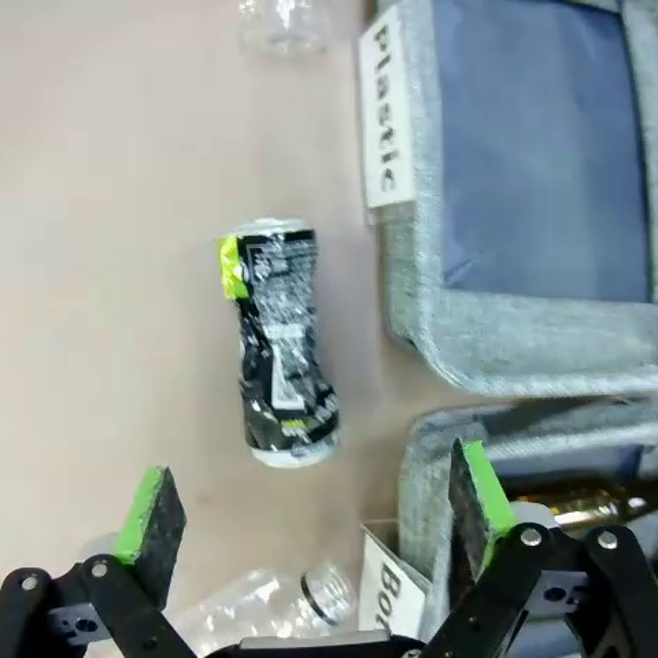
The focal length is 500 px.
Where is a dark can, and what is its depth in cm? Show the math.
Pixel: (280, 359)
Edges: (263, 219), (296, 466)
Apparent size = √((296 - 263)² + (466 - 219)²) = 249 px
True size ≈ 13.3 cm
Depth = focal length · true size / apparent size = 500 · 13.3 / 249 = 26.7 cm
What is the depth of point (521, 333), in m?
0.274
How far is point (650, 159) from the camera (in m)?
0.270
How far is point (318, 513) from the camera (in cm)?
32.2
